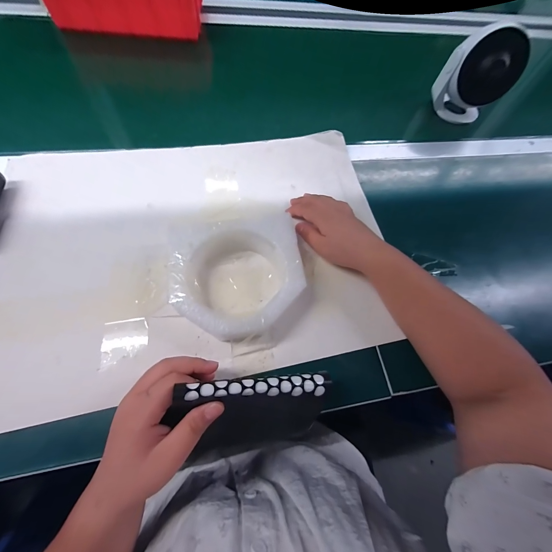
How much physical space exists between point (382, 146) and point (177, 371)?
470mm

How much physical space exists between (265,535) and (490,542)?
16.0 centimetres

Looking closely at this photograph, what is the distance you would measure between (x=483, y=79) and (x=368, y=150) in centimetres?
23.0

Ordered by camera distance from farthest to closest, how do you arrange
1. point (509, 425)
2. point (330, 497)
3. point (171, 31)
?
point (171, 31), point (330, 497), point (509, 425)

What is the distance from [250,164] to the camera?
0.392m

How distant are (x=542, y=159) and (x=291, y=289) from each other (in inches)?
21.83

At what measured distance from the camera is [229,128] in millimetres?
810

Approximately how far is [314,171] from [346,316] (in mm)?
232

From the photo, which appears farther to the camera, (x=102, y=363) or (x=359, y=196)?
(x=359, y=196)

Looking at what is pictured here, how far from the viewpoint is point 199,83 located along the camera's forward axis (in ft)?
2.312

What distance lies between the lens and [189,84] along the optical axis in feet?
2.298

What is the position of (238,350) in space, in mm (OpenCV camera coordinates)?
(-40, 81, 274)

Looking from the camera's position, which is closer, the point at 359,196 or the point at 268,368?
the point at 268,368

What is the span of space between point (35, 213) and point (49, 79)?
0.498 metres

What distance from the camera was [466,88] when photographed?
442mm

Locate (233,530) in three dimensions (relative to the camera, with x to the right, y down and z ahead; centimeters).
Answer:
(-3.4, 20.6, 20.4)

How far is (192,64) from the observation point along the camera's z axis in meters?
0.666

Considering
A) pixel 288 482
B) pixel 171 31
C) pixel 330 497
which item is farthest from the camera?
pixel 171 31

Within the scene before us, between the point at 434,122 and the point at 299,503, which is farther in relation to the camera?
the point at 434,122

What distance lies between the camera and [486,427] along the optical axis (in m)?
0.225

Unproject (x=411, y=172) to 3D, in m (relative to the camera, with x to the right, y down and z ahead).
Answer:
(0.228, -0.175, 0.423)

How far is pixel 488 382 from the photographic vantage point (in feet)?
0.765

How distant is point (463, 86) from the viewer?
44.1 centimetres
